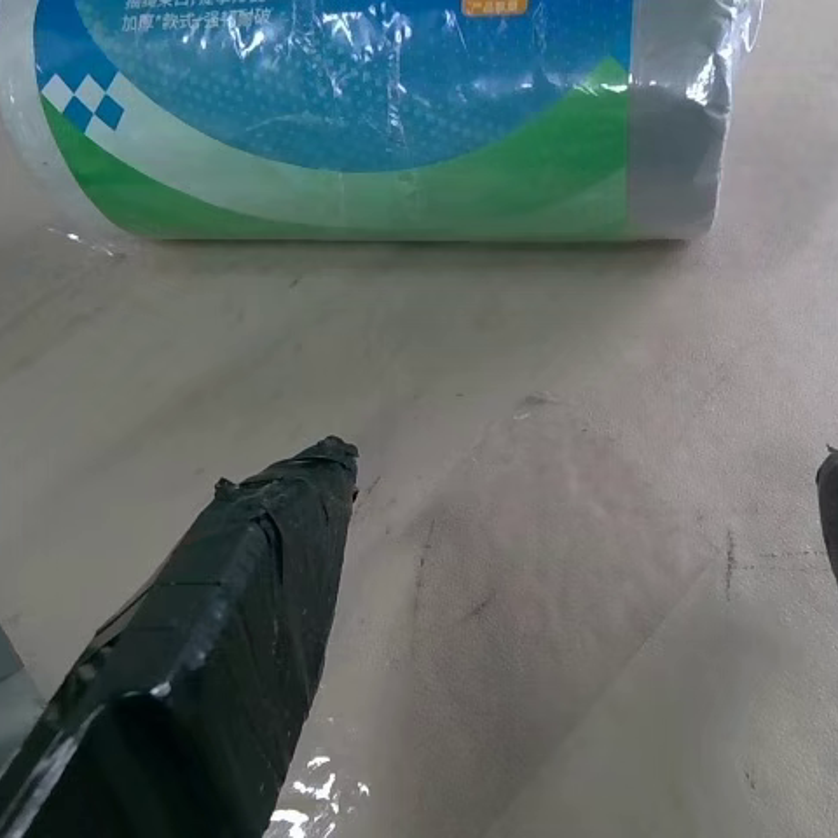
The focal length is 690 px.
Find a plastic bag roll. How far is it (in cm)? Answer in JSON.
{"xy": [370, 112], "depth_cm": 14.2}
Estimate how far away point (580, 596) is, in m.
0.117
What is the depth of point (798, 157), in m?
0.178
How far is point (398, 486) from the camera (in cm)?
13.4
